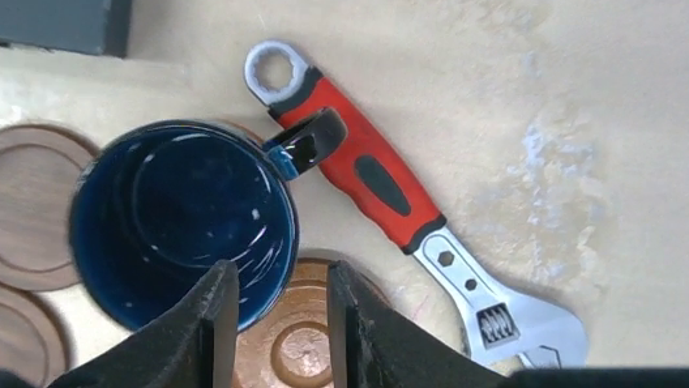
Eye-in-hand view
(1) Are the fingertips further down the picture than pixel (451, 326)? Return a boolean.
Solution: false
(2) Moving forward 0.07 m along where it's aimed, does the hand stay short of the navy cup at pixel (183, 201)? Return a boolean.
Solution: true
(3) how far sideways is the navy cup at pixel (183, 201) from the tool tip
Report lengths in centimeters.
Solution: 5.2 cm to the left
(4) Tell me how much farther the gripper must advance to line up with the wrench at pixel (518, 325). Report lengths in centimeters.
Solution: 6.5 cm
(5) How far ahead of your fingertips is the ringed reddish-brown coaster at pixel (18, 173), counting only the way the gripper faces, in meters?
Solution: 0.119 m
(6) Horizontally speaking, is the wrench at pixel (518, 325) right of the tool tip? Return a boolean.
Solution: true
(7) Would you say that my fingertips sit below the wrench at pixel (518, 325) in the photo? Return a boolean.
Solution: false
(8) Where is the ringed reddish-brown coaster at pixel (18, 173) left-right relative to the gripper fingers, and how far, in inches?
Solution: 5.5 in to the left
